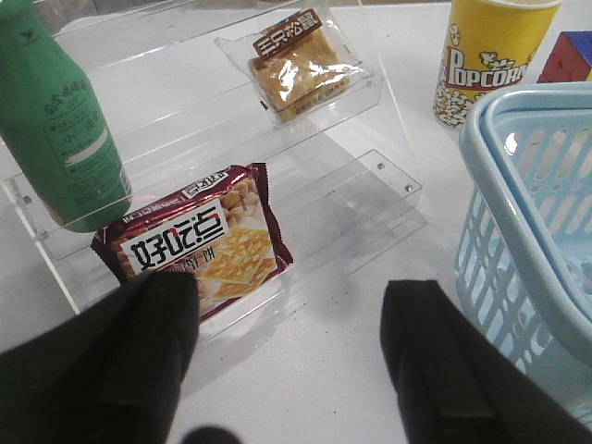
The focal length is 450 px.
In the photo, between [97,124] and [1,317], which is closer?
[97,124]

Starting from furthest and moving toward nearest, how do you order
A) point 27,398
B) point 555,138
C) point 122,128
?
point 122,128 → point 555,138 → point 27,398

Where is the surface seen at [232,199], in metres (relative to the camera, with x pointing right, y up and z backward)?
(-0.052, 0.002, -0.365)

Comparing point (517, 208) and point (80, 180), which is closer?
point (517, 208)

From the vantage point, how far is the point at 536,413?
7.0 cm

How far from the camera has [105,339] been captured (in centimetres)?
8.3

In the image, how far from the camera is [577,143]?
379 mm

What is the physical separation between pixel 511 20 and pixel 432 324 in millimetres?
475

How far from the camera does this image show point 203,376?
15.40 inches

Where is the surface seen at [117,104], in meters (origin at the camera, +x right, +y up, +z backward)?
(-0.256, 0.139, -0.650)

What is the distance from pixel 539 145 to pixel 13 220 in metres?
0.531

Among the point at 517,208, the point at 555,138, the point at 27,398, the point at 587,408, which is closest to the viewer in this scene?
the point at 27,398

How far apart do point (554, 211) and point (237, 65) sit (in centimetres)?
33.0

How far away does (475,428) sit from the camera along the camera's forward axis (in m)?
0.071

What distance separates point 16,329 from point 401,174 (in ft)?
1.423

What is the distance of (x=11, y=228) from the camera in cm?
49.8

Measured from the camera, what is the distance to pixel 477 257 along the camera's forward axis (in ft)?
1.216

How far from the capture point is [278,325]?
0.422 meters

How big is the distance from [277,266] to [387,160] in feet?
0.720

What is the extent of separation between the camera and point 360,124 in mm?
617

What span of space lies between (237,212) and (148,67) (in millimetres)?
442

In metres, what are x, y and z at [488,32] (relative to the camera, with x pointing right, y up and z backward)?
(0.206, 0.181, -0.491)

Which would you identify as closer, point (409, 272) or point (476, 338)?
point (476, 338)
